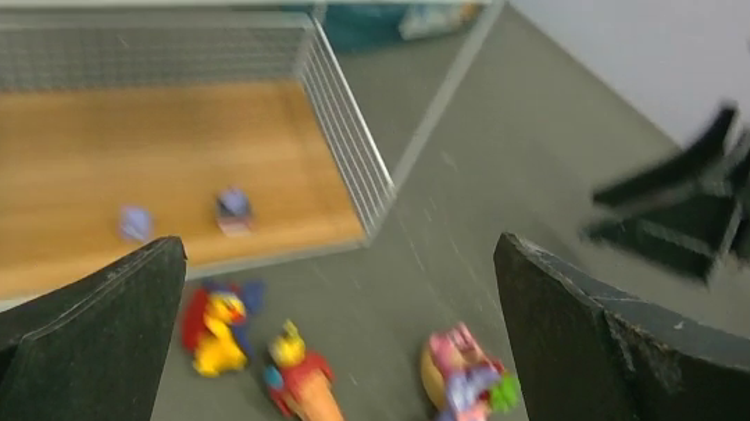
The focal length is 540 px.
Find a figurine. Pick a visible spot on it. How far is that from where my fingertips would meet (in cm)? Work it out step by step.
Where the fingertips would meet: at (336, 248), depth: about 14.9 cm
Figurine: at (300, 373), depth: about 34.6 cm
Forward = object depth - fingertip depth = 34.6 - 14.9 = 19.7 cm
Right of the fingertips: about -2.2 cm
Down from the fingertips: about 10.5 cm
Distance = sqrt(forward^2 + right^2 + down^2) = sqrt(19.7^2 + (-2.2)^2 + 10.5^2) = 22.4 cm
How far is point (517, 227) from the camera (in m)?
0.53
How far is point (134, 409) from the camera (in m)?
0.12
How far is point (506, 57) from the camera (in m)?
0.71
